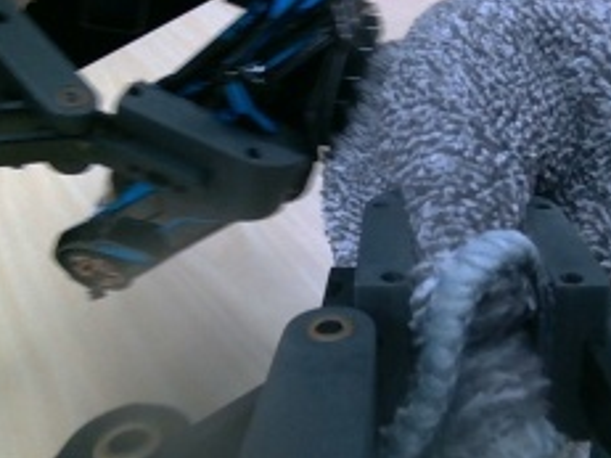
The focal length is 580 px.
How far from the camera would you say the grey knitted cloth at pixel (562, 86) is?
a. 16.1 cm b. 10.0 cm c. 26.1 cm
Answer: b
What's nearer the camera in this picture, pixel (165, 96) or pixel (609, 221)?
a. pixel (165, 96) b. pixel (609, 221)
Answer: b
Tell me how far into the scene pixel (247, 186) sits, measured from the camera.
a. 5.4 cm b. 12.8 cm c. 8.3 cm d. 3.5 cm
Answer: b
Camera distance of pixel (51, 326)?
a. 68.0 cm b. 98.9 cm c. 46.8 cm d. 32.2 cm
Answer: d
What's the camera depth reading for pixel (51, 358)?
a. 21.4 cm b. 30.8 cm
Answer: b
